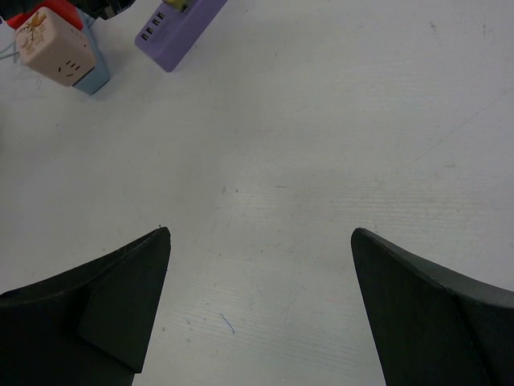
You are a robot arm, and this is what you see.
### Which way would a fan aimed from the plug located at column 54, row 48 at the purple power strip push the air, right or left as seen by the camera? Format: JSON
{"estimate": "right"}

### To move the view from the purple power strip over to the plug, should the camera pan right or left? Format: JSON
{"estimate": "left"}

